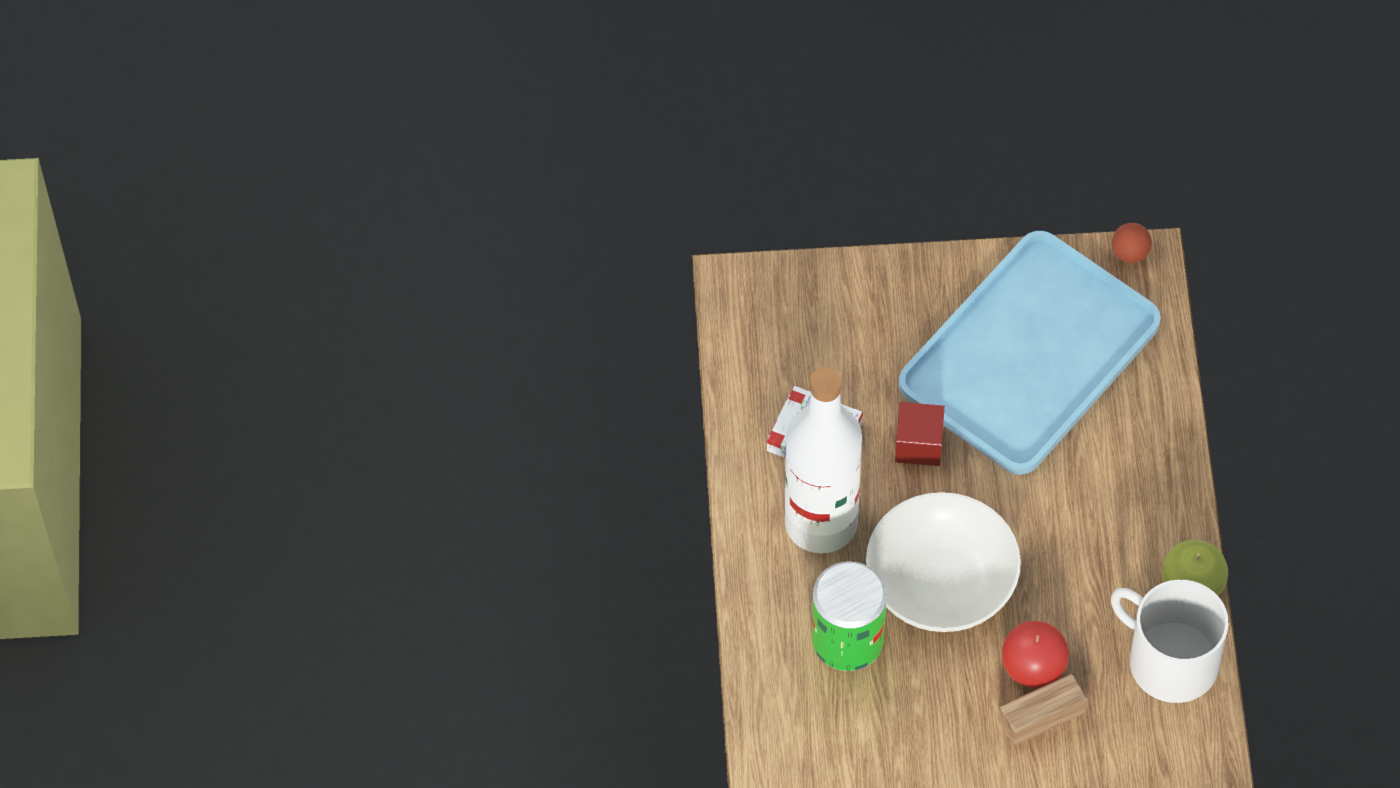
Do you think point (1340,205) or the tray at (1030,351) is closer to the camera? The tray at (1030,351), I think.
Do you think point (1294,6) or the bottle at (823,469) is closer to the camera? The bottle at (823,469), I think.
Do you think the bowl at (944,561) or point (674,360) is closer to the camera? The bowl at (944,561), I think.
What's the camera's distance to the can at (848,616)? Looks like 4.42 m.
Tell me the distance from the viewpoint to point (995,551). Roughly 4.56 m.
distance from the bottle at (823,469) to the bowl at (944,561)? Estimated: 0.22 m.
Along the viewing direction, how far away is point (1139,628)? The depth is 4.43 m.
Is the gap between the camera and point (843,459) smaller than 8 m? yes
